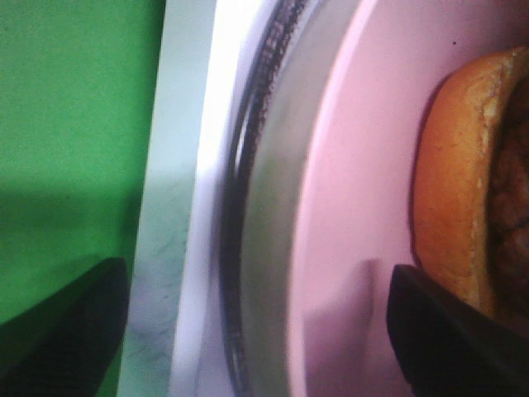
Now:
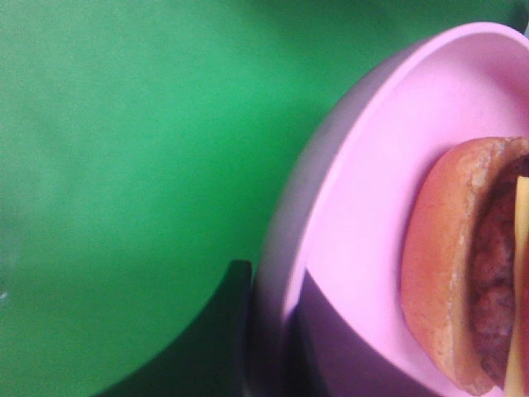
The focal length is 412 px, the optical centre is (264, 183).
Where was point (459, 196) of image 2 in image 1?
moved
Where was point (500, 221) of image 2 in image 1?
moved
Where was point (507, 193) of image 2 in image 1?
moved
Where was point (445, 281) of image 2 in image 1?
moved
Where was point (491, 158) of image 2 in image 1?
moved
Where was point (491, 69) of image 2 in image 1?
out of view
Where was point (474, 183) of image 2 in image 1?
moved
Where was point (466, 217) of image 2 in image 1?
moved
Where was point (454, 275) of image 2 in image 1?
moved
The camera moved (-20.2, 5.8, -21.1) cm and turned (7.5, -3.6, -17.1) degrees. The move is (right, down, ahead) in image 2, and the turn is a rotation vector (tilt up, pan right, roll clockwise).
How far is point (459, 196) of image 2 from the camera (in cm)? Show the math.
Same point in image 1: it moved, so can't triangulate
Depth by eye ≈ 15.0 cm
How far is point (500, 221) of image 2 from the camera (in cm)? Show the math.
Same point in image 1: it moved, so can't triangulate
Depth by eye ≈ 14.6 cm
